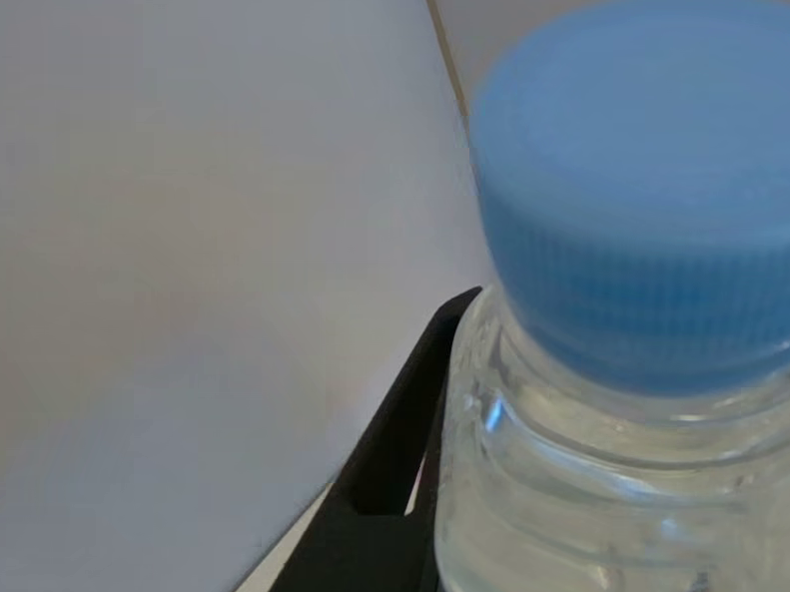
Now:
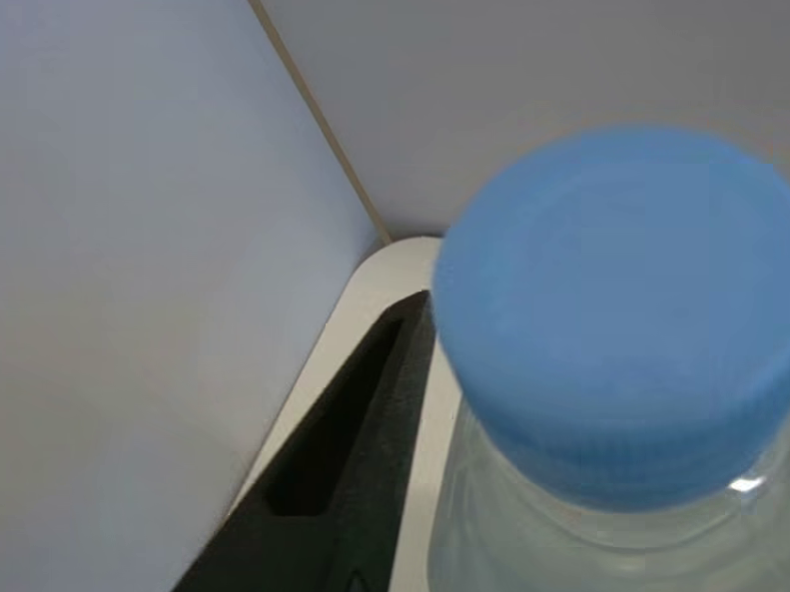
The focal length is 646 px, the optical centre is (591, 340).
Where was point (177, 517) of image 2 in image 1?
[320, 461]
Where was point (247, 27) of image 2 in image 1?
[461, 143]
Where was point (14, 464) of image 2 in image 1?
[247, 398]
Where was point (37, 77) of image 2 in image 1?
[331, 173]
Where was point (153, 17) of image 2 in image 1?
[404, 138]
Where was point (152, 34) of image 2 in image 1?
[401, 148]
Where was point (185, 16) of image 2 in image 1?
[424, 137]
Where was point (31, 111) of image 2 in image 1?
[322, 192]
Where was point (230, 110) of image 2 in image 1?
[434, 196]
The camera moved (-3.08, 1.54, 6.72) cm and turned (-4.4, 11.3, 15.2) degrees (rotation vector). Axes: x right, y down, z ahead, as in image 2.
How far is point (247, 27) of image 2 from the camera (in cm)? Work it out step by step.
Same point in image 1: (461, 143)
Lens distortion: small
Corrected for the turn = (461, 143) rotated by (4.4, -11.3, -15.2) degrees = (257, 135)
Shift in y = 135 - 27 = 108 px
Pixels from centre = 135 - 340 = -205 px
Depth = (focal length * move down - pixels from centre * move ahead) / shift = (646 * 1.54 - (-205) * 6.72) / 108 = (994.84 - (-1377.6)) / 108 = 2372.44 / 108 = 22.0 cm
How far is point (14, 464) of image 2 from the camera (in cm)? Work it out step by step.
Same point in image 1: (247, 398)
Lens distortion: small
Corrected for the turn = (247, 398) rotated by (4.4, -11.3, -15.2) degrees = (94, 470)
Shift in x = 94 - 14 = 80 px
Pixels from centre = 94 - 591 = -497 px
Depth = (focal length * move right - pixels from centre * move ahead) / shift = (646 * (-3.08) - (-497) * 6.72) / 80 = (-1989.68 - (-3339.84)) / 80 = 1350.16 / 80 = 16.9 cm
